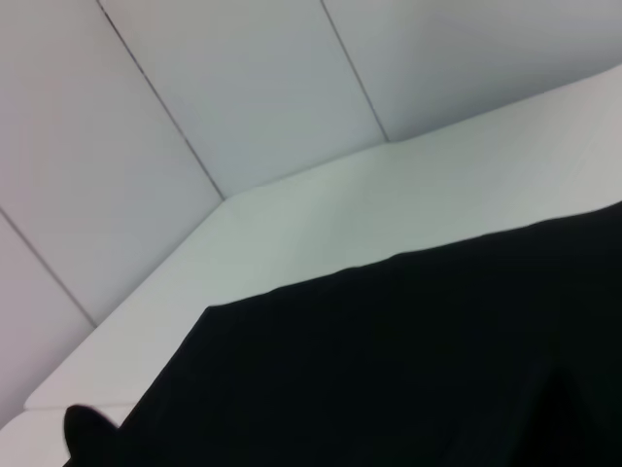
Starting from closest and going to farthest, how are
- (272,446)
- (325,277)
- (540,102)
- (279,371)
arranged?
1. (272,446)
2. (279,371)
3. (325,277)
4. (540,102)

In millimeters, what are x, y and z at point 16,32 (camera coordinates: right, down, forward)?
(-467, -315, 923)

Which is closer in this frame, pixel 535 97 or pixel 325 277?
pixel 325 277

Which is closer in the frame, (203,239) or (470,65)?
(470,65)

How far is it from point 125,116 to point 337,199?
0.439m

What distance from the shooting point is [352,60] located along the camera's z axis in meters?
0.938

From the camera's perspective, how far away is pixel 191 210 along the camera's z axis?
3.786ft

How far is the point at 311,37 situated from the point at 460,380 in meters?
0.670

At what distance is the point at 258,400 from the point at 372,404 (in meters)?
0.126

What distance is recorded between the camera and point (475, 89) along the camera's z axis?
89.5cm

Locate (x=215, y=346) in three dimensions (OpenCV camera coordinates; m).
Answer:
(-0.114, 0.125, 0.663)

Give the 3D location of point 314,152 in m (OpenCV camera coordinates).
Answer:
(-0.004, -0.151, 1.070)

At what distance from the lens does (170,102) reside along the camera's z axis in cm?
112.3

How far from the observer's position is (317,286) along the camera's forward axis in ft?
2.209

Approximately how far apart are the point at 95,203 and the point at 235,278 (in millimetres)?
327

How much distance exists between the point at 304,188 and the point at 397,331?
1.769 feet

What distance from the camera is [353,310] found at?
0.588 metres

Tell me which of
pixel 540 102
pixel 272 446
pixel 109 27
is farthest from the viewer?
pixel 109 27

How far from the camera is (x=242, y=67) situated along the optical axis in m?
1.019

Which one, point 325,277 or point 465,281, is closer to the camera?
point 465,281

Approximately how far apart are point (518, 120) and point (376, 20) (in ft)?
0.850

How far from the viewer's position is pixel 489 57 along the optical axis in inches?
33.84

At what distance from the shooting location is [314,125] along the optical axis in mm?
1037
